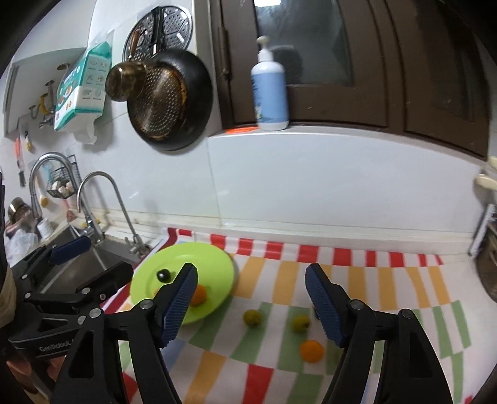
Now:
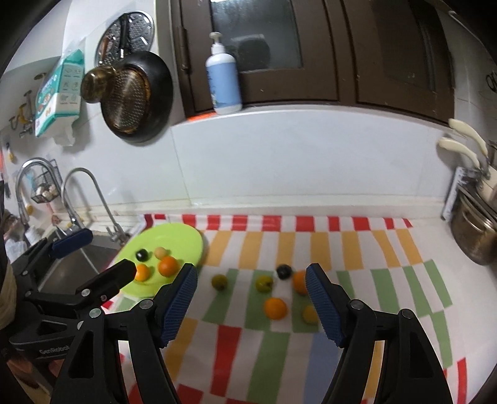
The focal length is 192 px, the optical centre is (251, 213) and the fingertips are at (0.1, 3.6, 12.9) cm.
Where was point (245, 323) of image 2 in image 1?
[278, 364]
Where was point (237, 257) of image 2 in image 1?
[271, 289]
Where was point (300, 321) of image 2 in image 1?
[334, 363]
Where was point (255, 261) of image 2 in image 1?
[290, 296]
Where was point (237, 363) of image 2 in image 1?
out of view
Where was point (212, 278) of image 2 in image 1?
[243, 312]
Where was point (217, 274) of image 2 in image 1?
[249, 309]
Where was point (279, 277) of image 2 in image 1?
[315, 316]
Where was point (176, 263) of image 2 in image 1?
[203, 290]
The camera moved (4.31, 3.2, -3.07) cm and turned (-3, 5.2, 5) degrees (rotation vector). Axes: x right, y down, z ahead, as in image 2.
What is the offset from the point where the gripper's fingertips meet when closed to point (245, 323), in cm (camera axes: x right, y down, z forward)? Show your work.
In image 1: (278, 364)
Lens distortion: too large to triangulate
Depth: about 24.3 cm
Right of the camera: about -0.9 cm
Down from the camera: about 15.7 cm
Offset = (right, down, depth) - fingertips = (-0.9, 15.7, 24.3) - (0.1, 3.6, 12.9) = (-1.0, 12.1, 11.4) cm
Between the fingers? no
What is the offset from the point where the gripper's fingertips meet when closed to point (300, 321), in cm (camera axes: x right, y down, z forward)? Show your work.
In image 1: (334, 363)
Lens distortion: too large to triangulate
Depth: about 23.4 cm
Right of the camera: about 6.9 cm
Down from the camera: about 15.2 cm
Offset = (right, down, depth) - fingertips = (6.9, 15.2, 23.4) - (0.1, 3.6, 12.9) = (6.8, 11.6, 10.5) cm
Between the fingers? no
